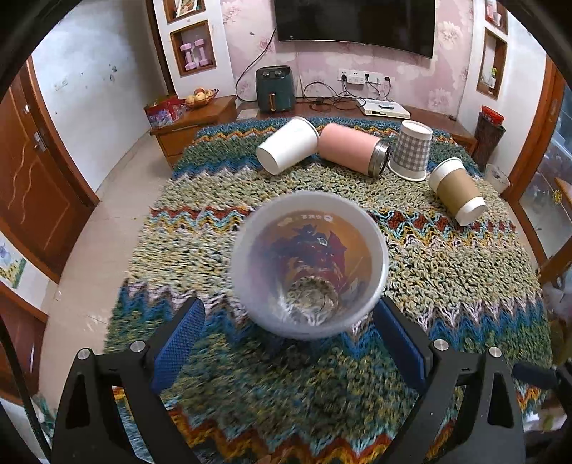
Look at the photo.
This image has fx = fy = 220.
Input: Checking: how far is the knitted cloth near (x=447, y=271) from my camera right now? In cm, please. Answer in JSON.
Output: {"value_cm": 21.6}
